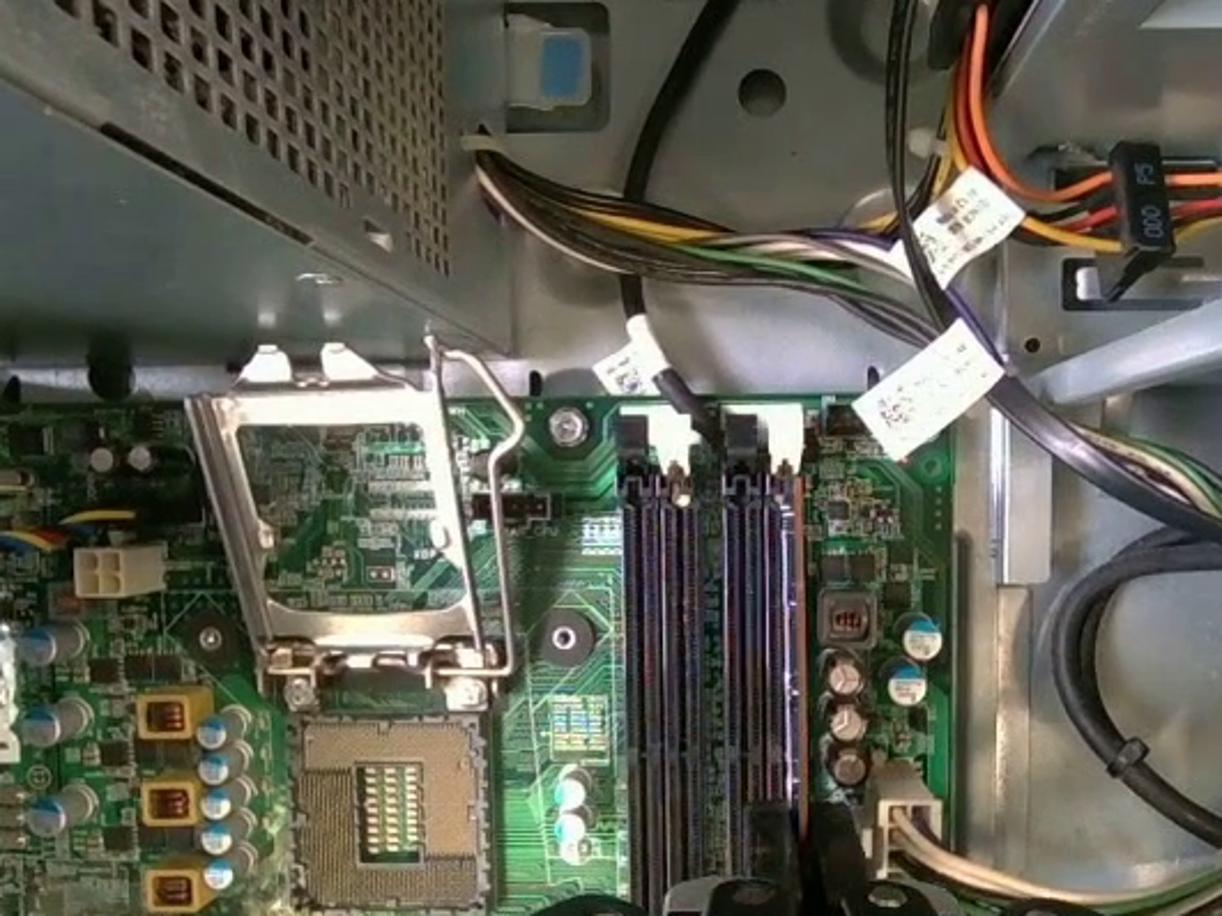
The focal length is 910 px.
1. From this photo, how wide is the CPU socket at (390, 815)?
around 4.1 centimetres
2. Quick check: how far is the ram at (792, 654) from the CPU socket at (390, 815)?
around 9.2 centimetres
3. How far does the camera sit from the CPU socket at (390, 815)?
around 19.1 centimetres
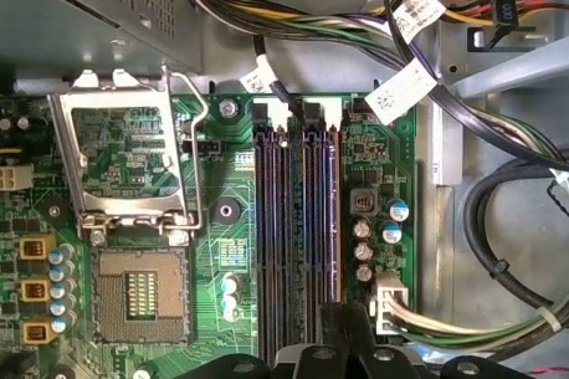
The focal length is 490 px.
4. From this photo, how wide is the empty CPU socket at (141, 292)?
around 3.9 centimetres
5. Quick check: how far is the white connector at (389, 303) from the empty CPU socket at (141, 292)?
around 10.7 centimetres
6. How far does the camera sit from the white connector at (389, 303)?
around 18.6 centimetres
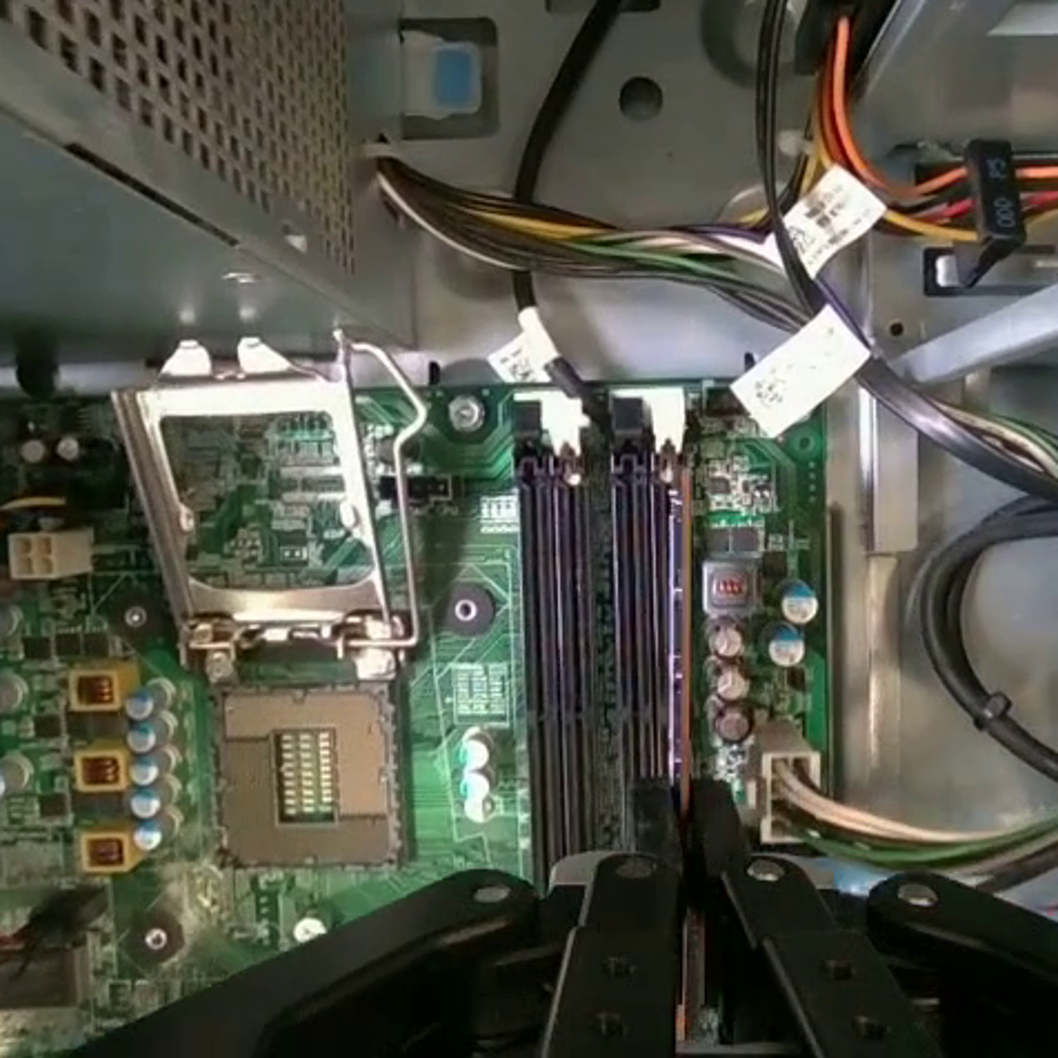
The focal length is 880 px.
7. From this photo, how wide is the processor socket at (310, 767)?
around 3.9 centimetres
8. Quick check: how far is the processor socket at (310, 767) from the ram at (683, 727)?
around 8.5 centimetres
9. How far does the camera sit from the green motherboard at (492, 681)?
around 19.7 centimetres
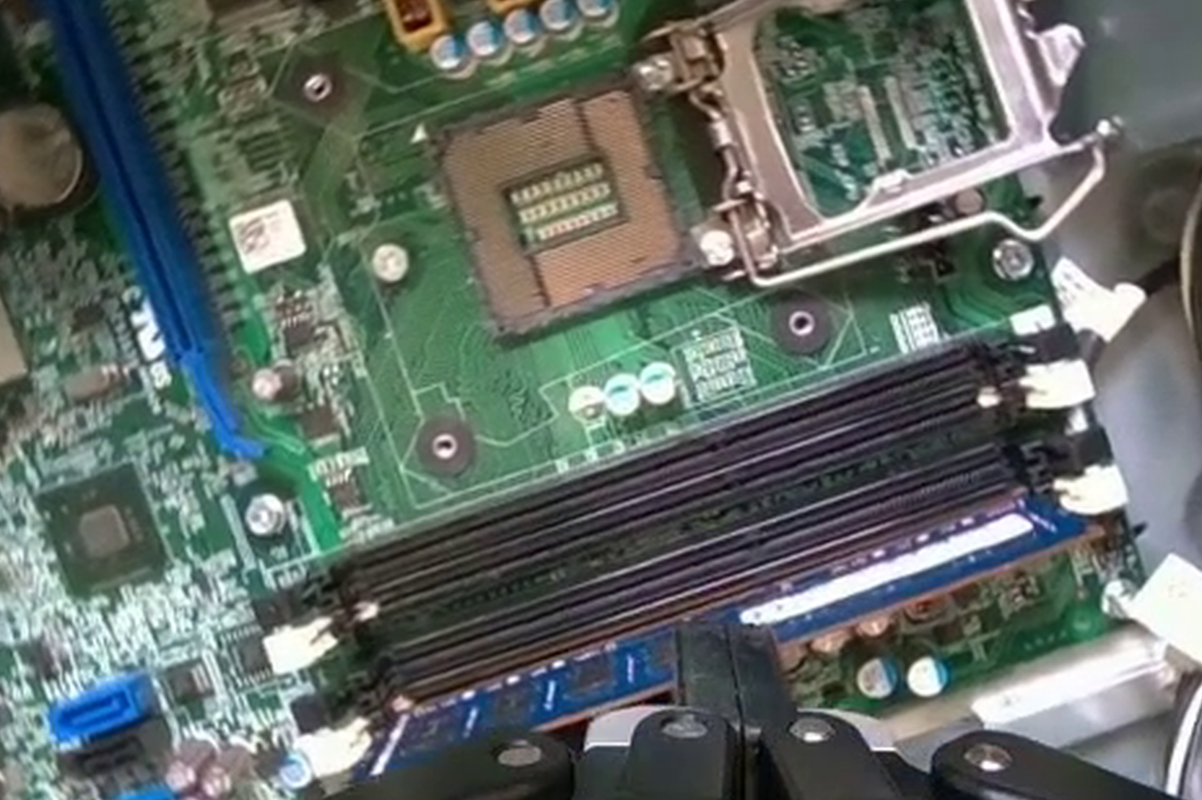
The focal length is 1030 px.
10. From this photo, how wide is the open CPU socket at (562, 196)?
around 3.9 centimetres
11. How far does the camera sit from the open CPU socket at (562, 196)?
around 20.2 centimetres
